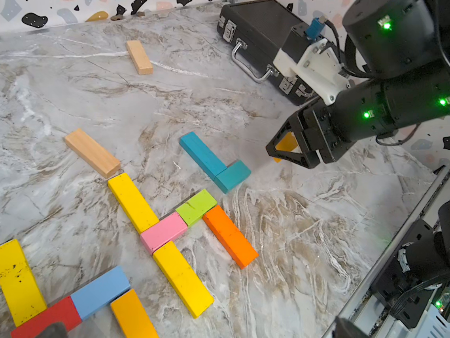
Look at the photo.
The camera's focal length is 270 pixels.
By how much should the gripper move forward to bring its tips level with the long yellow wooden block at pixel (139, 212)?
A) 15 centimeters
B) 25 centimeters
C) 40 centimeters
D) 65 centimeters
Answer: B
In the approach direction, what's the distance between the fingertips and the plain wood block at pixel (86, 147)?
A) 52 centimeters
B) 32 centimeters
Answer: B
Does aligning the hand with the plain wood block at pixel (86, 147) involve moving right?
A) No
B) Yes
Answer: A
Which side of the fingers is the long yellow wooden block at pixel (139, 212) on, and how far over?
A) 8 centimeters left
B) 8 centimeters right
Answer: A
